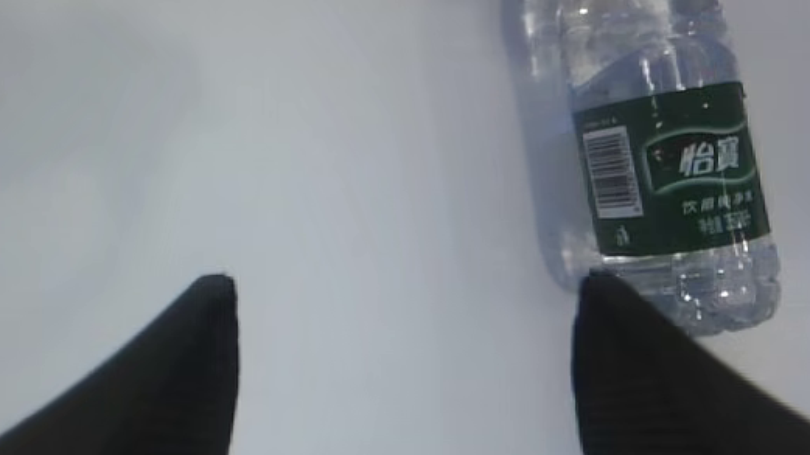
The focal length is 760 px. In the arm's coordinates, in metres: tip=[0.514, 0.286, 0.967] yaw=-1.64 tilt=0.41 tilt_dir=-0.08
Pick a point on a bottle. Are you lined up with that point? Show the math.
Bottle: pixel (672, 176)
Where the gripper would land: (396, 224)
Gap right in the picture ≈ 0.092 m
Gap up in the picture ≈ 0.022 m
Picture right, in the arm's axes = (cos(yaw), sin(yaw)) = (cos(-1.64), sin(-1.64)) = (-0.069, -0.998)
Picture up, in the arm's axes = (-sin(yaw), cos(yaw)) = (0.998, -0.069)
Move = gap right × picture right + gap up × picture up = 0.092 × (-0.069, -0.998) + 0.022 × (0.998, -0.069) = (0.016, -0.093) m
New position = tip + move = (0.514, 0.286) + (0.016, -0.093) = (0.530, 0.193) m
Distance to move = √(0.016² + (-0.093)²) = 0.094 m
Lined up (within 0.02 m)? 0.094 ≥ 0.02, so no
